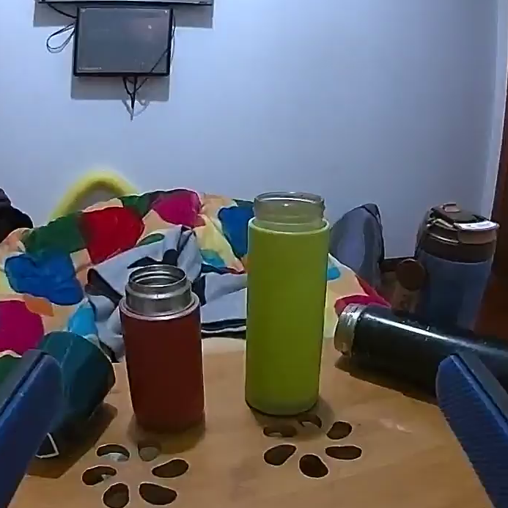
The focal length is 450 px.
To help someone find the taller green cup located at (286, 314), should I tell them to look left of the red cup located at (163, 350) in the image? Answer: No
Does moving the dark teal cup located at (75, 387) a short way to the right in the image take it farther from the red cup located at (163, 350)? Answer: No
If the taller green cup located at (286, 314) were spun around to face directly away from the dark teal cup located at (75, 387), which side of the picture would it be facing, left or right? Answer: Right
